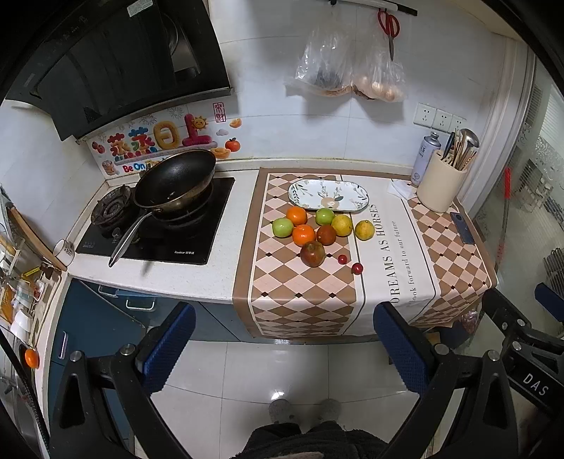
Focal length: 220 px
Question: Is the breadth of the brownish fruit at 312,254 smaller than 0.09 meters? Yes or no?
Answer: Yes.

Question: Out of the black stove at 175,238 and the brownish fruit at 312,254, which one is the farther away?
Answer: The black stove.

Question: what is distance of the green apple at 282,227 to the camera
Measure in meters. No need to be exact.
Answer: Roughly 0.61 meters.

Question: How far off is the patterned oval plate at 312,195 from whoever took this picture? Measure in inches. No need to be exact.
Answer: Roughly 29 inches.

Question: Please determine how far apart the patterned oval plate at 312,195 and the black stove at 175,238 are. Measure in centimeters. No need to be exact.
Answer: Roughly 48 centimeters.

